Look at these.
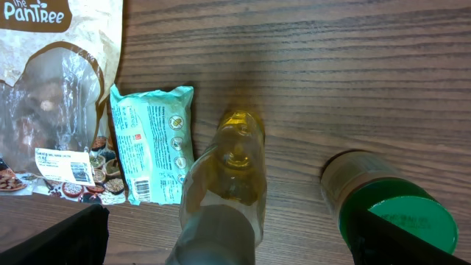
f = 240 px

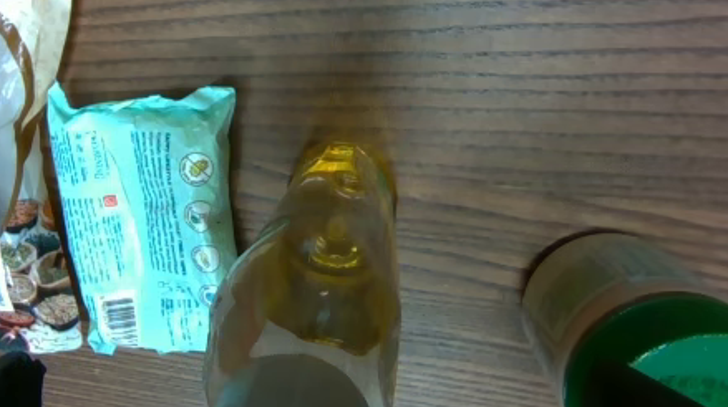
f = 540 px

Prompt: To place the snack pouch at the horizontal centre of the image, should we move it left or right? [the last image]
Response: right

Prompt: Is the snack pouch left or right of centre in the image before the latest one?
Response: left

